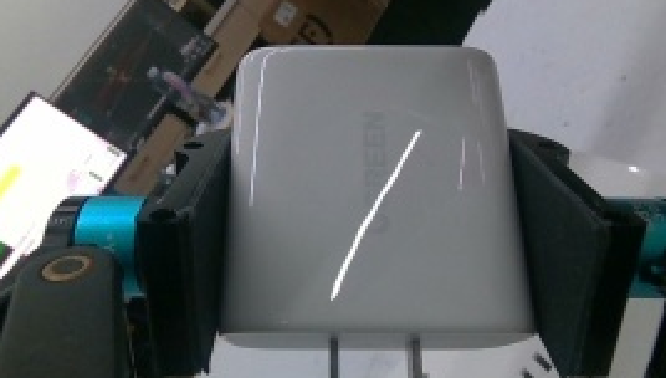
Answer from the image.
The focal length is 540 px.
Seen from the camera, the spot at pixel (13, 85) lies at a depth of 2.69 m.
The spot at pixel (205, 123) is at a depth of 1.70 m.
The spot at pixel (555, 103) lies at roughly 0.29 m from the camera.
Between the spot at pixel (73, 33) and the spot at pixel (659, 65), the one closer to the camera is the spot at pixel (659, 65).
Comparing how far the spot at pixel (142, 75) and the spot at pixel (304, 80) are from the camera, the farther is the spot at pixel (142, 75).
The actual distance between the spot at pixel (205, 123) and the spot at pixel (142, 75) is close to 0.32 m.
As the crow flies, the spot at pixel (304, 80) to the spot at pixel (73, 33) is 3.16 m.
